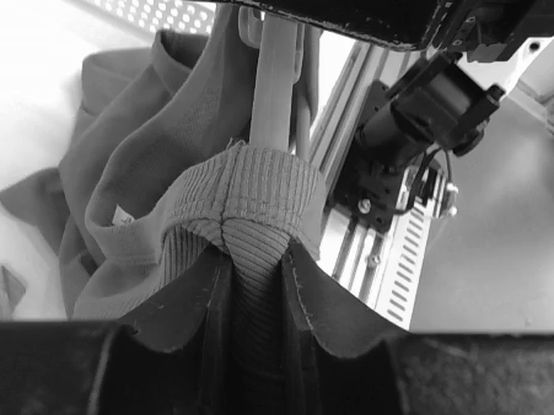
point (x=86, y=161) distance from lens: 12.0 in
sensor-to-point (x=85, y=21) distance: 17.0 in
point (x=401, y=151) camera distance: 19.1 in
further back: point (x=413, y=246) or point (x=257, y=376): point (x=413, y=246)
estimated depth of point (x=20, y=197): 12.8 in
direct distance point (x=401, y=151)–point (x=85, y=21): 13.0 in
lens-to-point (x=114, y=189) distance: 7.9 in
